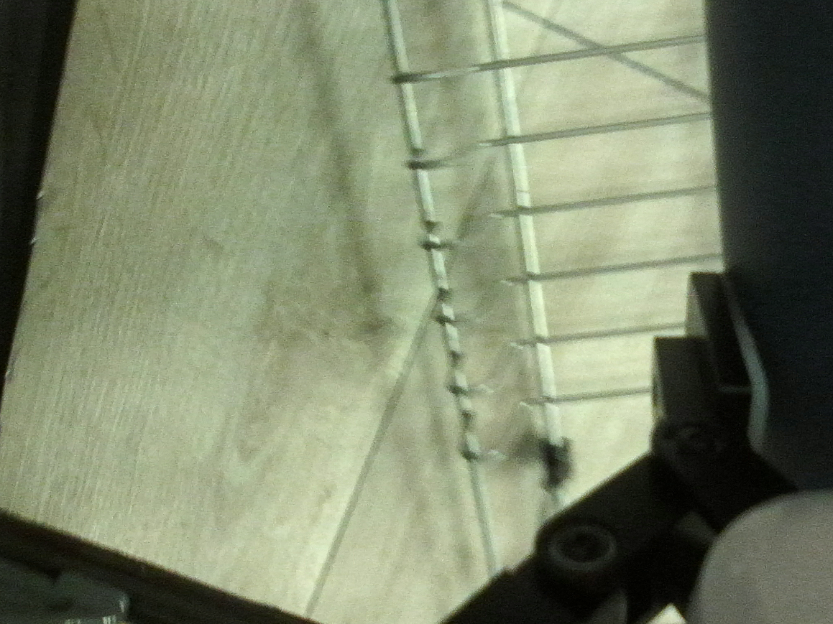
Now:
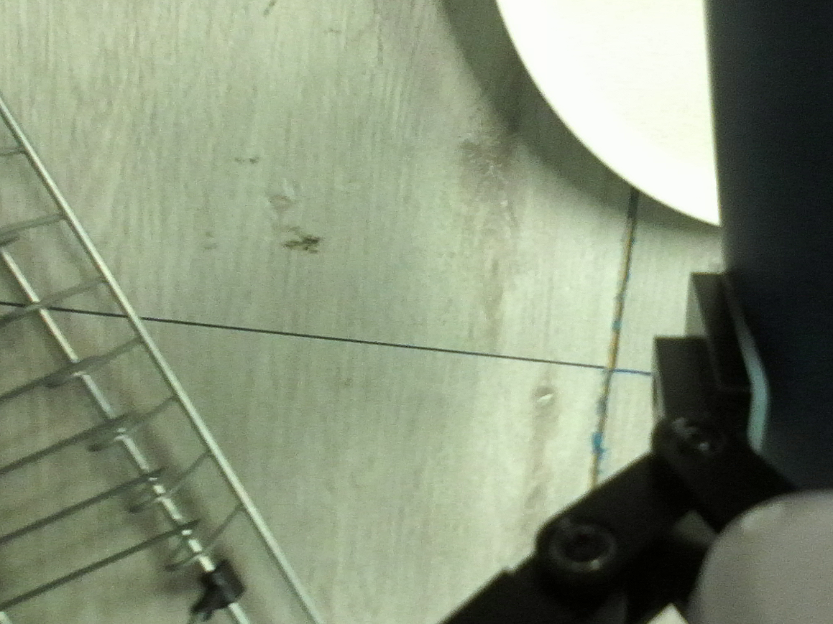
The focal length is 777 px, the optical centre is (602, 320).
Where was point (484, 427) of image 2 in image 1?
out of view
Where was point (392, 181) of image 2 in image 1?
out of view
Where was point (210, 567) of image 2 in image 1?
hidden
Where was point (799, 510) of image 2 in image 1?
on the gripper
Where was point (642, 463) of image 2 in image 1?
on the gripper
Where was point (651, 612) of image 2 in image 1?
on the gripper
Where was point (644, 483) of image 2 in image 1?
on the gripper
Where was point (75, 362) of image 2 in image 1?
hidden
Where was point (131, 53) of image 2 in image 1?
out of view
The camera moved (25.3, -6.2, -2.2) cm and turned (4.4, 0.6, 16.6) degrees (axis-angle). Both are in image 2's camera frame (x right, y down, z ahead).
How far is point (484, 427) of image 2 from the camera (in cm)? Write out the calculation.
Same point in image 1: out of view, so can't triangulate
Estimated depth ≈ 34.3 cm
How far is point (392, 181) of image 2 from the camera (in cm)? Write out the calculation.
Same point in image 1: out of view, so can't triangulate
Estimated depth ≈ 31.3 cm
